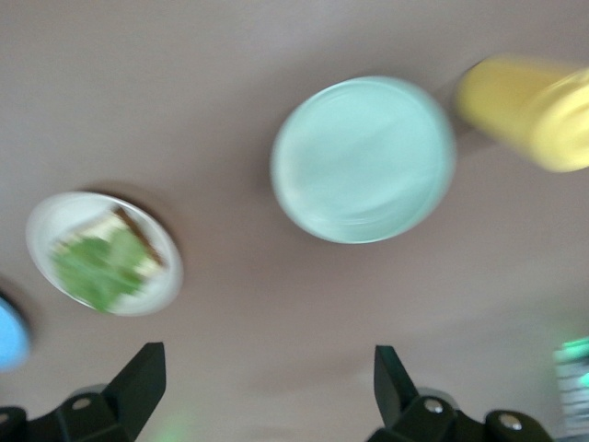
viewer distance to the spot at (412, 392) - 11 cm
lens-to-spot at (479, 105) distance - 35 cm
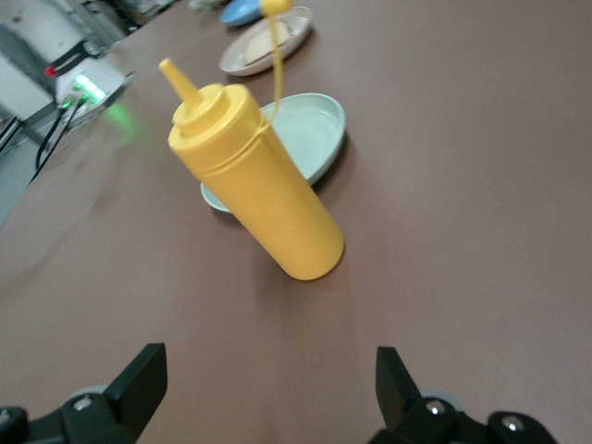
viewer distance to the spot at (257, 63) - 63 cm
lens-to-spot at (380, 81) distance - 46 cm
